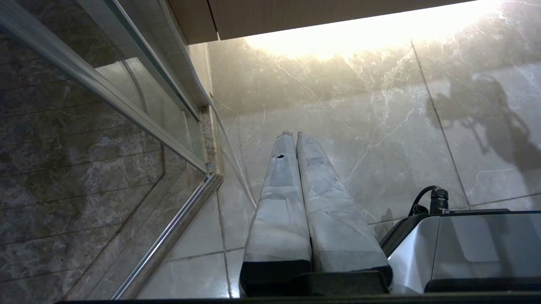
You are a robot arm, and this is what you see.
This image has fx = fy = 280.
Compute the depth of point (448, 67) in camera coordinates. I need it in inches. 26.5
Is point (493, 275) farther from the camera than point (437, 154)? no
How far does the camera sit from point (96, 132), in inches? 23.4
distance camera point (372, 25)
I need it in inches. 27.7
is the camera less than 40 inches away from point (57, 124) yes
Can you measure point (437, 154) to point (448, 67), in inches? 9.3
